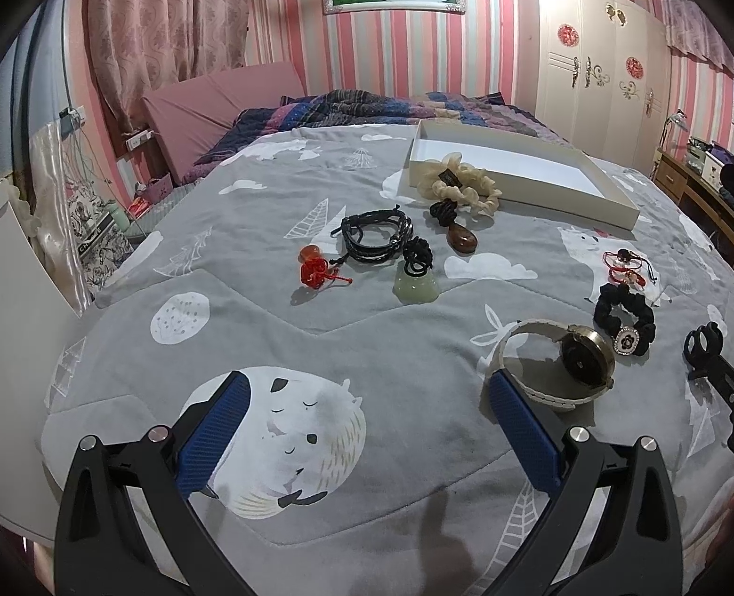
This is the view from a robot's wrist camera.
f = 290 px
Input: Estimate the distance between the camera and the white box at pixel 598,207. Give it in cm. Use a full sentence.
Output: The camera's distance to the white box at pixel 598,207 comes out to 26.8 cm.
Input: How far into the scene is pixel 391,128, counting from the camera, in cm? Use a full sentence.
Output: From where the picture was taken, pixel 391,128 is about 51.3 cm away.
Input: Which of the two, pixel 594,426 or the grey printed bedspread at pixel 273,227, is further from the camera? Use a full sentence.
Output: Between pixel 594,426 and the grey printed bedspread at pixel 273,227, the greater distance from the camera belongs to the grey printed bedspread at pixel 273,227.
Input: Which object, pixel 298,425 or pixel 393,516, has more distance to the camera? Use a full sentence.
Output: Between pixel 298,425 and pixel 393,516, the object deeper in the scene is pixel 298,425.
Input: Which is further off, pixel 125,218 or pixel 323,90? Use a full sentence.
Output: Of pixel 125,218 and pixel 323,90, the more remote from the camera is pixel 323,90.
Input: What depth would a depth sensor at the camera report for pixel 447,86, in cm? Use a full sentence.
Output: The camera sees pixel 447,86 at a depth of 224.0 cm.
